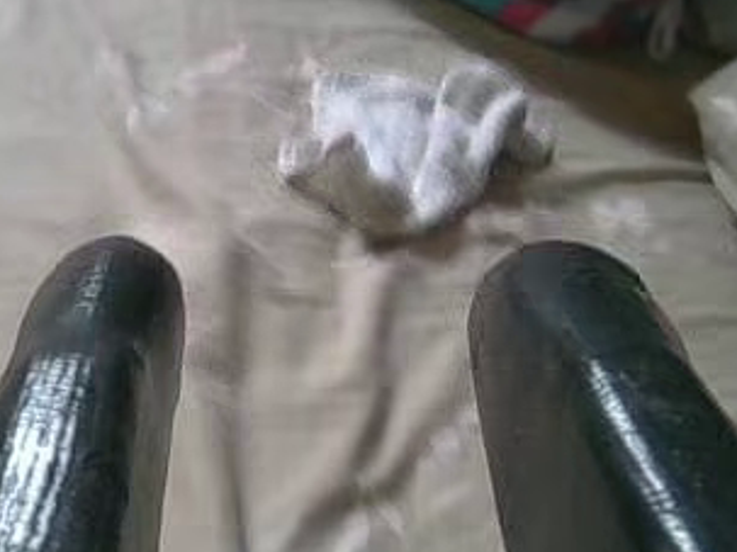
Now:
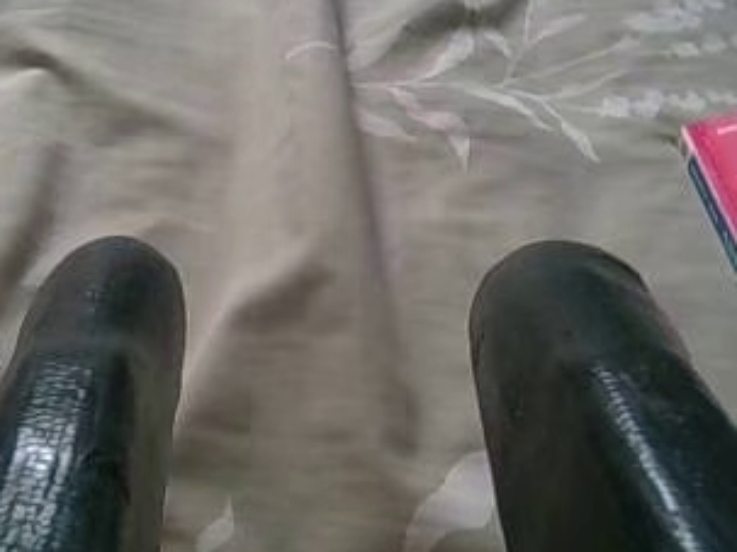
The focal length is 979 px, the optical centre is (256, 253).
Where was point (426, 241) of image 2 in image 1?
out of view
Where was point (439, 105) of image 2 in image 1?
out of view
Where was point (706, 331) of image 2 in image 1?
out of view
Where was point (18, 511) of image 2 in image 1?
on the gripper
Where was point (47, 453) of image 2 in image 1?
on the gripper
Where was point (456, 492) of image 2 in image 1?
out of view
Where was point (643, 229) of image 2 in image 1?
out of view
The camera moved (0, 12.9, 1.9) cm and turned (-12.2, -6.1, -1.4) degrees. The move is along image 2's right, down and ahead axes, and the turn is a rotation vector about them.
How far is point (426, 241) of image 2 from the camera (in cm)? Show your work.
Same point in image 1: out of view, so can't triangulate
Depth by eye ≈ 37.9 cm
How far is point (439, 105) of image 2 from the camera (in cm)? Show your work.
Same point in image 1: out of view, so can't triangulate
Depth by eye ≈ 42.4 cm
